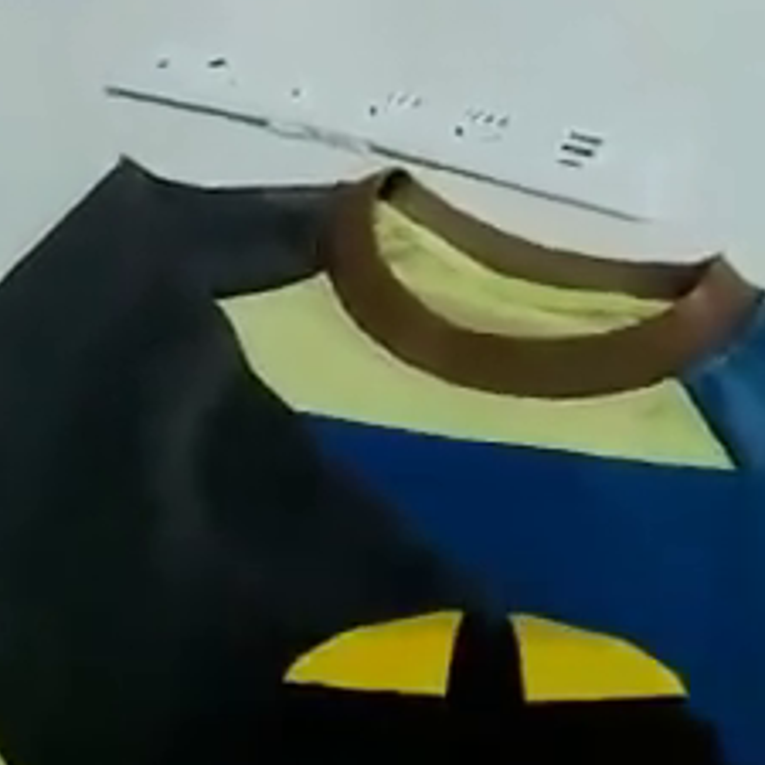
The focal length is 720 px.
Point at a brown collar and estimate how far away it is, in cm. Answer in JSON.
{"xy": [606, 362], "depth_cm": 20.2}
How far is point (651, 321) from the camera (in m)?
0.21
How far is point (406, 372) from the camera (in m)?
0.20
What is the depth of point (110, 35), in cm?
40.5
